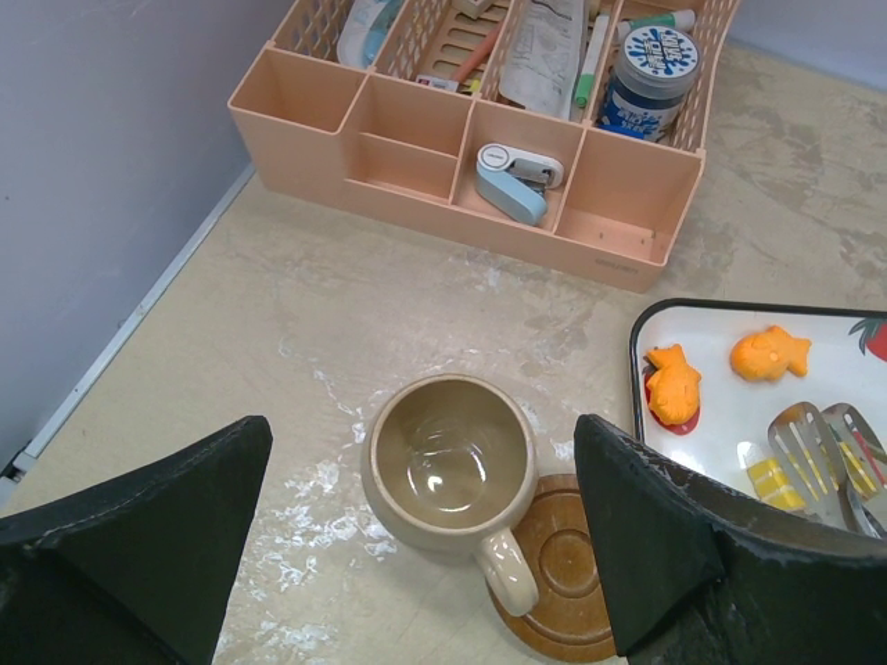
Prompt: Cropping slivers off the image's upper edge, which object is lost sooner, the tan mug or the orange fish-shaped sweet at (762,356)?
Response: the orange fish-shaped sweet

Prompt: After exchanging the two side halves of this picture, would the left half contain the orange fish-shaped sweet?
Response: yes

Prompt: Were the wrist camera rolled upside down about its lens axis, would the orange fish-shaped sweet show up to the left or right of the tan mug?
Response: left

